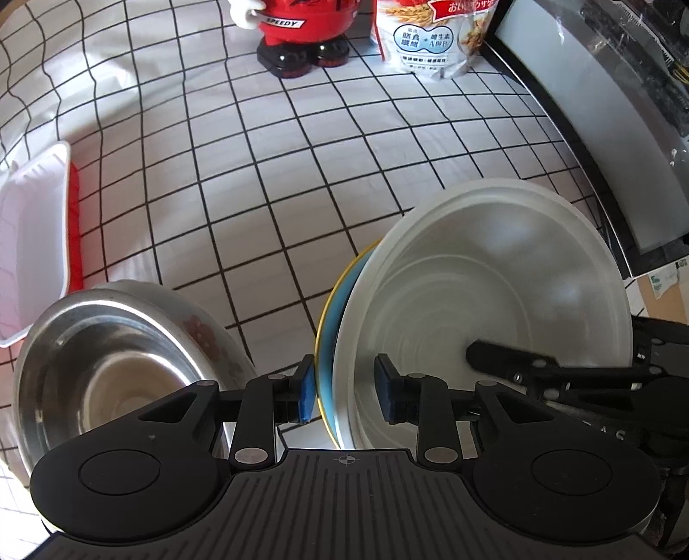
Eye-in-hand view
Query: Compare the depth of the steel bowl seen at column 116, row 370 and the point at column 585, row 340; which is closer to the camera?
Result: The steel bowl seen at column 116, row 370 and the point at column 585, row 340 differ in depth, and the closer of them is the point at column 585, row 340.
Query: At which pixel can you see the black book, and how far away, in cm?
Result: This image doesn't seem to have a black book in it.
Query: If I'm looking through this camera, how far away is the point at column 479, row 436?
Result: The camera depth at the point at column 479, row 436 is 7.2 cm.
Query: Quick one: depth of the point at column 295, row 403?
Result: The camera's distance to the point at column 295, row 403 comes out to 9.6 cm.
